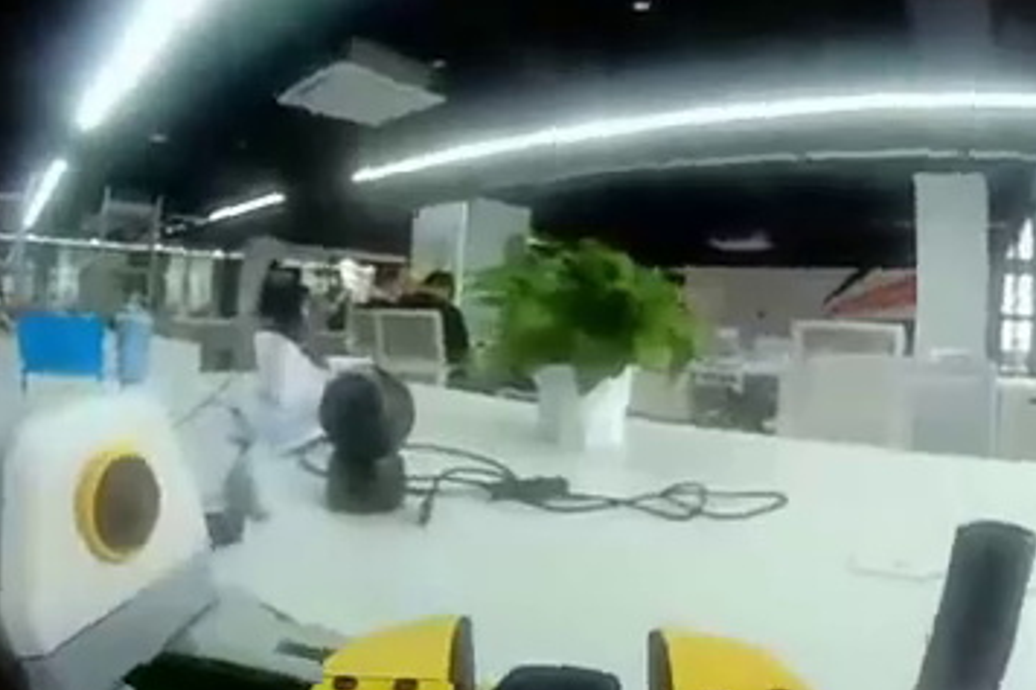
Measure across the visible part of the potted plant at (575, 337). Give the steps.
Actual size ~ 24.0 cm
Opposite edges: (527, 375), (658, 274)
Size in pixels = sqrt((658 - 527)**2 + (375 - 274)**2) = 165 px
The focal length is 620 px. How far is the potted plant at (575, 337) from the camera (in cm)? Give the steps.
Distance from the camera = focal length * actual size / size in pixels = 620 * 24.0 / 165 = 90.2 cm
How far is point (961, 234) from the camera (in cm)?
458.9
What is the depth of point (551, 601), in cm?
39.7
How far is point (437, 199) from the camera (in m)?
5.141
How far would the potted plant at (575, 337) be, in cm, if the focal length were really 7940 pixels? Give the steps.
Distance from the camera = focal length * actual size / size in pixels = 7940 * 24.0 / 165 = 1154.9 cm
